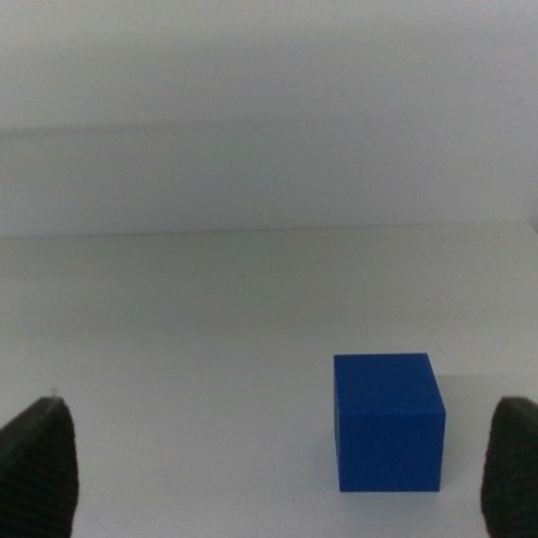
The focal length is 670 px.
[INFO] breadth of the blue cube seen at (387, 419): 0.051 m
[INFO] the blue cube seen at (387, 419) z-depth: 0.320 m
